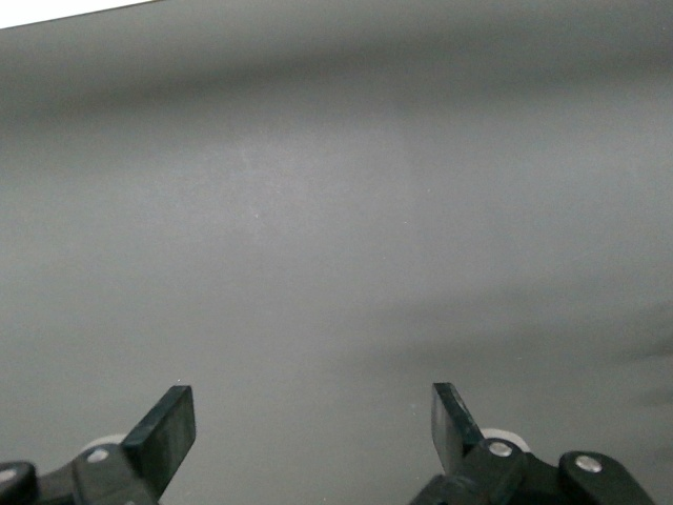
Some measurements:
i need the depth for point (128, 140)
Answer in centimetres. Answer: 54.1 cm
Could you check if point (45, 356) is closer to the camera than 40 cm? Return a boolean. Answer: False
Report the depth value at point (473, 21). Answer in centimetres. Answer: 51.7 cm
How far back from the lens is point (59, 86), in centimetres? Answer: 53.7 cm
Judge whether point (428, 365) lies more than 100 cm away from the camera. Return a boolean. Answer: False
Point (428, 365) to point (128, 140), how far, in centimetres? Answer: 50.5 cm
